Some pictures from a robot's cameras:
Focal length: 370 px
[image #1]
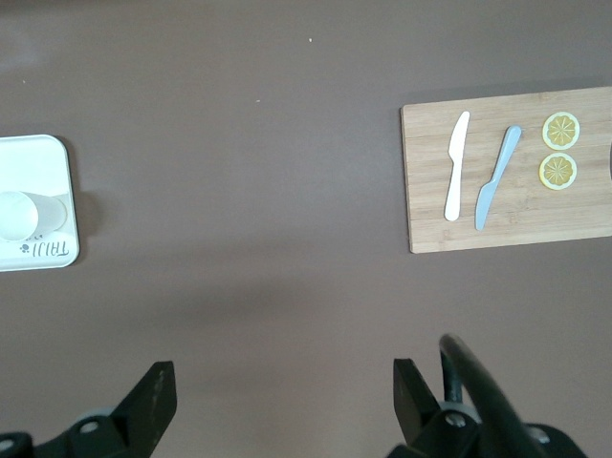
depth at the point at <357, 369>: 24.9 inches.
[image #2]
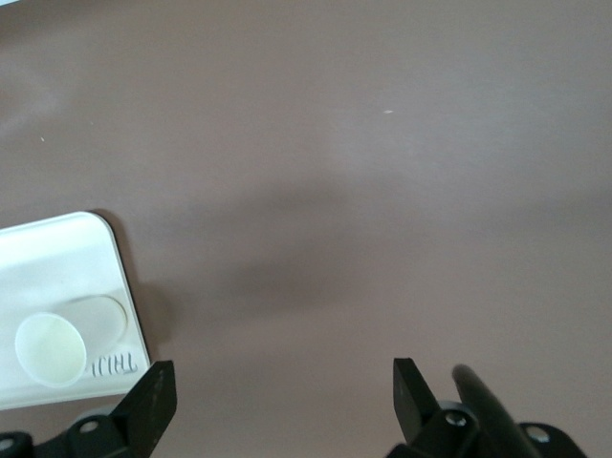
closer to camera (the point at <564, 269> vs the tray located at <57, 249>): The point at <564, 269>.
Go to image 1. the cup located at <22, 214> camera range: 21.8 inches.
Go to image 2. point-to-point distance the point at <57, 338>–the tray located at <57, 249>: 4.3 inches.
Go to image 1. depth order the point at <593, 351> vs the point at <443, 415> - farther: The point at <593, 351>.
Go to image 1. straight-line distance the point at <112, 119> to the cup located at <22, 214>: 7.8 inches.
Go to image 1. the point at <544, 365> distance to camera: 24.6 inches.
